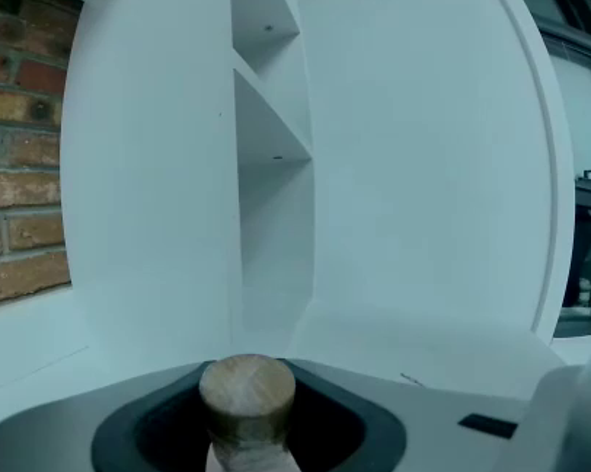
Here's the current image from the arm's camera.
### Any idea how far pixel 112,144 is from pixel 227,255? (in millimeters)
132

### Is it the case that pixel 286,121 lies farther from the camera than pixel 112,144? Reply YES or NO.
YES

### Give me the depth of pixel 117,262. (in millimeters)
136

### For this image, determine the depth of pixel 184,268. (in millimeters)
119

